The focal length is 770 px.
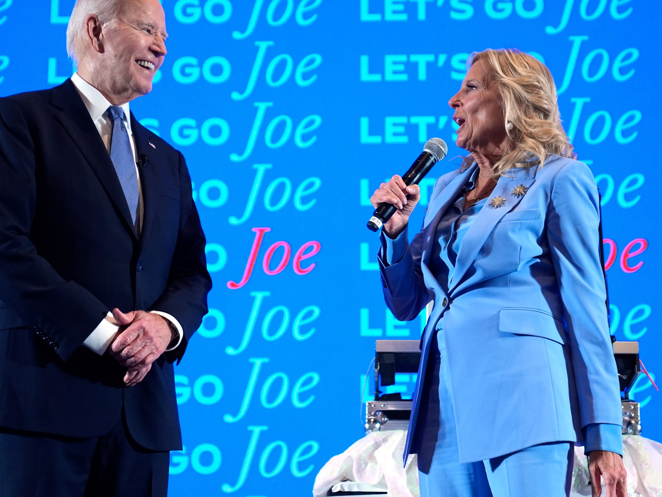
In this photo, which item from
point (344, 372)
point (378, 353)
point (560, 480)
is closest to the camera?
point (560, 480)

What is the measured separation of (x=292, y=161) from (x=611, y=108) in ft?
5.13

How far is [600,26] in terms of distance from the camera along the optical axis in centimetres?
379

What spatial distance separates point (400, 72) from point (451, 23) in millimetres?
356

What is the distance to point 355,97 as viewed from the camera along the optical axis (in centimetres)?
381

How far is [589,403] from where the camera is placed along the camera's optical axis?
1434 mm

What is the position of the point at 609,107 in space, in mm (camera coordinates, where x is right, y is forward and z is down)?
(1345, 3738, -681)

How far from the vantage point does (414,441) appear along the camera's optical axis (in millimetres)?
1572

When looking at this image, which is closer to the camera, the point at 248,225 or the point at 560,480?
the point at 560,480

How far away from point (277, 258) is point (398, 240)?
1989mm

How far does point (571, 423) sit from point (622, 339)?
7.50 feet

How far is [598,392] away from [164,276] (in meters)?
0.95

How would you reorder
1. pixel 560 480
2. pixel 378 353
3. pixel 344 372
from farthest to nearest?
pixel 344 372 → pixel 378 353 → pixel 560 480

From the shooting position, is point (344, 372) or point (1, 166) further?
point (344, 372)

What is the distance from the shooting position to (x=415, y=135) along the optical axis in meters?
3.77

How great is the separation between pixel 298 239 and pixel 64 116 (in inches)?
81.7

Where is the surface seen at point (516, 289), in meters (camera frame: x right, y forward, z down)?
(0.36, 1.51, 0.08)

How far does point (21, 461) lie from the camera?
142 cm

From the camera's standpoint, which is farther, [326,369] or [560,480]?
[326,369]

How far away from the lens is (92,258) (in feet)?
5.14

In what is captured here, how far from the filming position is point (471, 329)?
59.3 inches

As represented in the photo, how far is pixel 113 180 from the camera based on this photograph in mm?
1646

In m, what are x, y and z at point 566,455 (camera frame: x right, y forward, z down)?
(0.43, 1.43, 0.38)
